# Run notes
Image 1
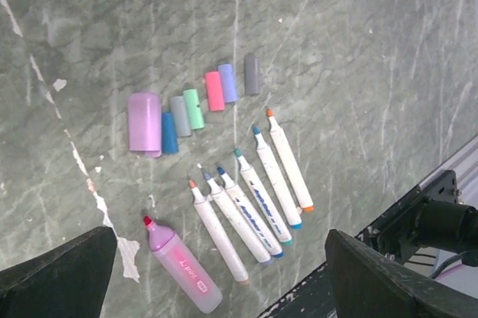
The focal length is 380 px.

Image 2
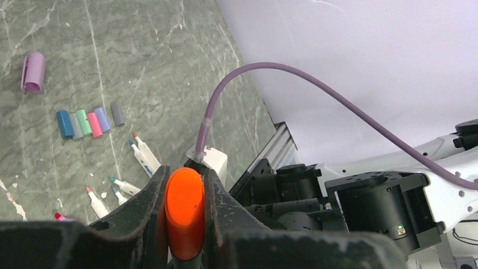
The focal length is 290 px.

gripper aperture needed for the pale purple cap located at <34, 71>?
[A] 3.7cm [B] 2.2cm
[B] 2.2cm

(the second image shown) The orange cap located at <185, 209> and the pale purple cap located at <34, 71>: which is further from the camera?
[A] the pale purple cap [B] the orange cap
[A] the pale purple cap

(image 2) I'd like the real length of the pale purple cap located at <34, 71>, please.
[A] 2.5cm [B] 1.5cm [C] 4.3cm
[C] 4.3cm

